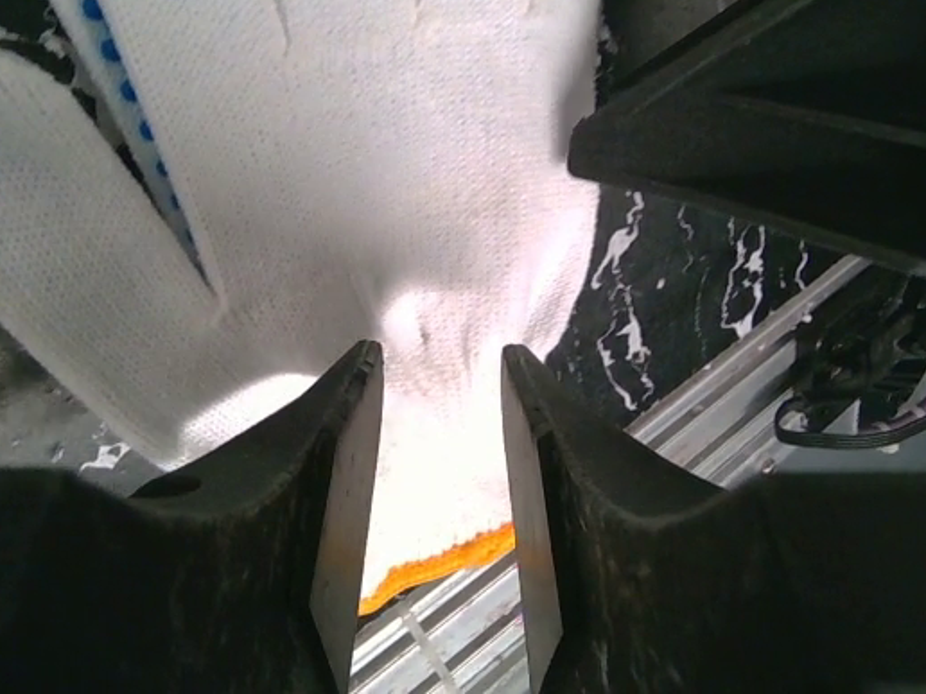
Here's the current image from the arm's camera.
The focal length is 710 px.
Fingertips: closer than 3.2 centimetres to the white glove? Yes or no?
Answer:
no
